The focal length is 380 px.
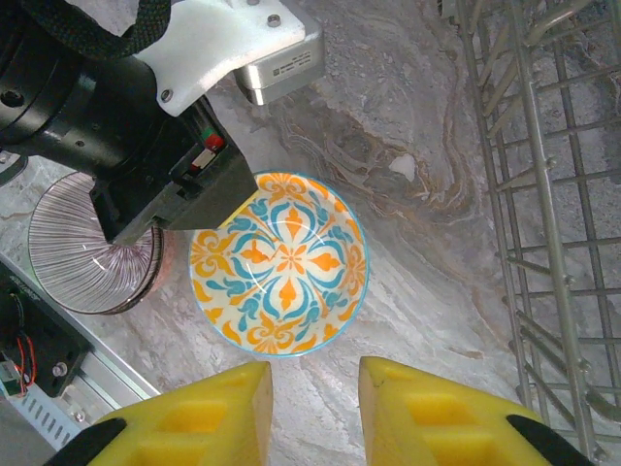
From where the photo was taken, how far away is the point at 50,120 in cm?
13.1

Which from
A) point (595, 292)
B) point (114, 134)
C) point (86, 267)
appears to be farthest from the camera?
point (86, 267)

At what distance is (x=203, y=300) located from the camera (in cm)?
26.1

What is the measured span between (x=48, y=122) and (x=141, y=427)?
0.389 ft

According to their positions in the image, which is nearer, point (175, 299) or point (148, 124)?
point (148, 124)

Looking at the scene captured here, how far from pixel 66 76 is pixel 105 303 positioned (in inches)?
8.72

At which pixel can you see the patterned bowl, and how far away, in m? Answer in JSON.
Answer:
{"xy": [279, 262], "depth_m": 0.290}

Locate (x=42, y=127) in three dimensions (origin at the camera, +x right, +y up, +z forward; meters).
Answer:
(-0.095, 0.037, 0.132)

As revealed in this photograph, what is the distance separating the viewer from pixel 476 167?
28.1cm

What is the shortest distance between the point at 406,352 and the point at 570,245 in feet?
0.462

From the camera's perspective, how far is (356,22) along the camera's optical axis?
1.004 feet

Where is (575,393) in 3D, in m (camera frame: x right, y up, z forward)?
(0.087, -0.053, 0.123)

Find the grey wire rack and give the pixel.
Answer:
(543,194)

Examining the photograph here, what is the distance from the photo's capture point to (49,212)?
0.307 m

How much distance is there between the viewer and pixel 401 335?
0.296 m

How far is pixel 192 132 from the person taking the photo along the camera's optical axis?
158mm

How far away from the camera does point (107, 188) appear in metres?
0.170

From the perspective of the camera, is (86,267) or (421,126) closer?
(421,126)

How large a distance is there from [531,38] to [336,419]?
291 mm
